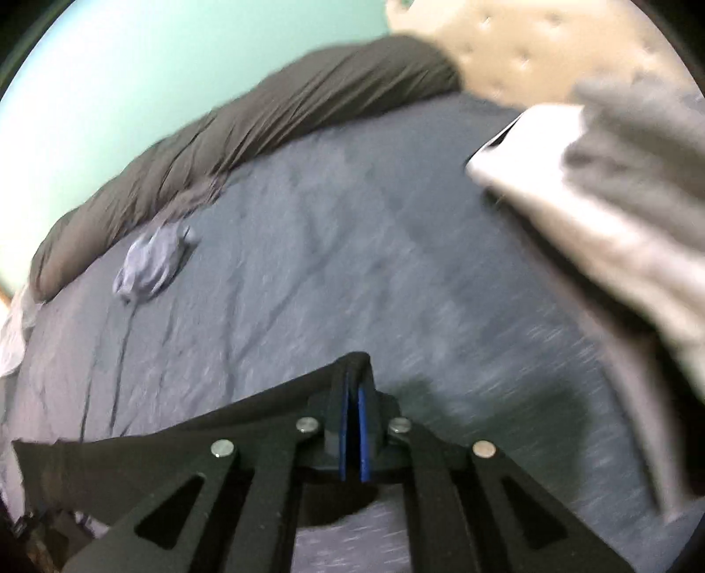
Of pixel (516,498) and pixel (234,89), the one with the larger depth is pixel (234,89).
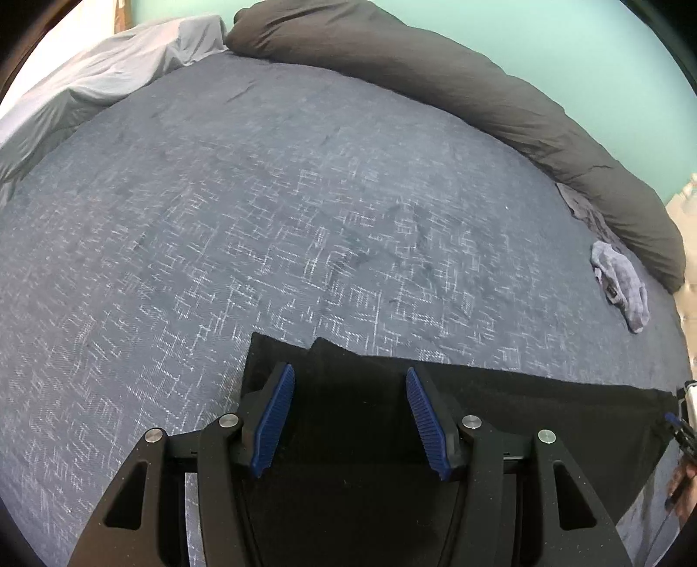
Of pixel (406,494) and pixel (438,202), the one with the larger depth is pixel (438,202).
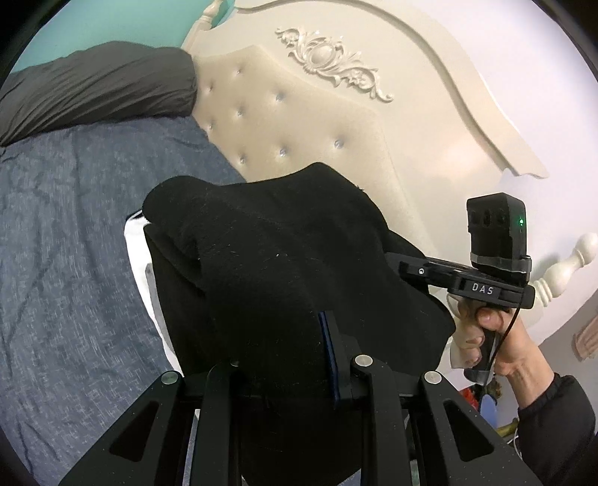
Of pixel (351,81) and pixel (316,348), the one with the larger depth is pixel (351,81).
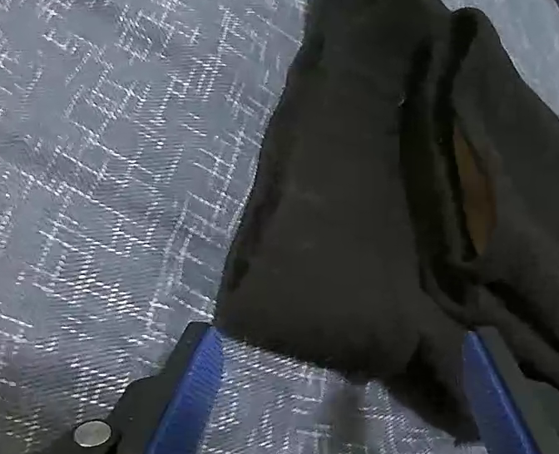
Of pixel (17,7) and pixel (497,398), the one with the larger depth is pixel (17,7).
